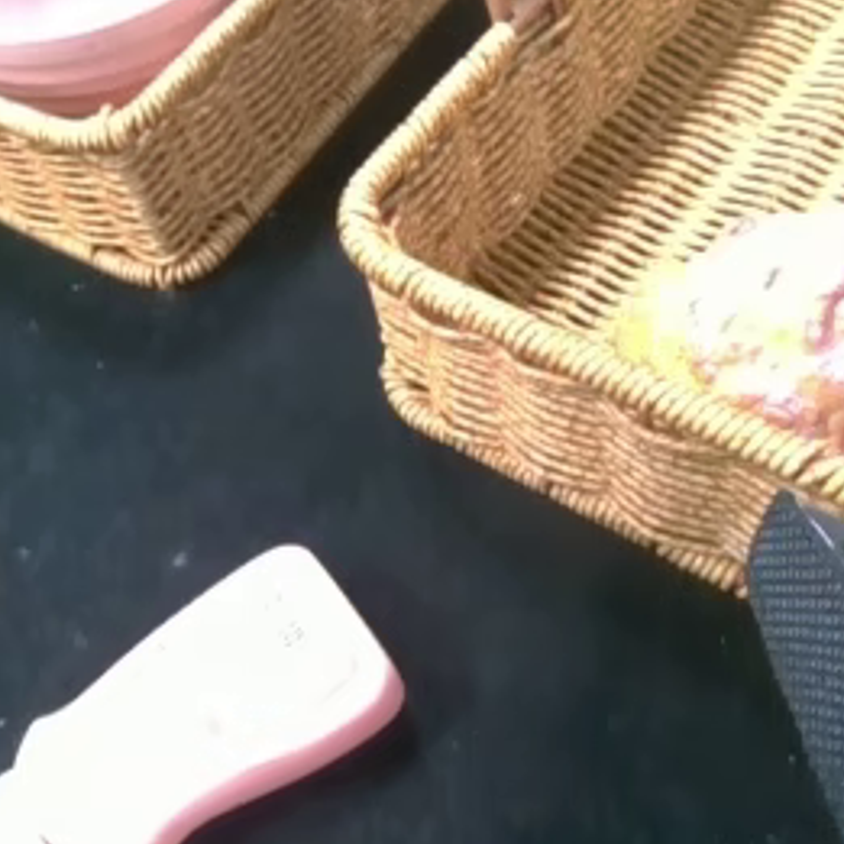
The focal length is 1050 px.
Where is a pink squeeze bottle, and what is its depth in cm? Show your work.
Location: (185, 758)
Edges: (113, 668), (220, 818)
Apparent size = √((220 - 113)² + (818 - 668)²) = 184 px
Real size ≈ 4.7 cm
Depth = focal length · real size / apparent size = 1050 · 4.7 / 184 = 26.8 cm
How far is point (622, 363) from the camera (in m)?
0.224
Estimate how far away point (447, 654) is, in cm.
27.4
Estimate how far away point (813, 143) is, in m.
0.314
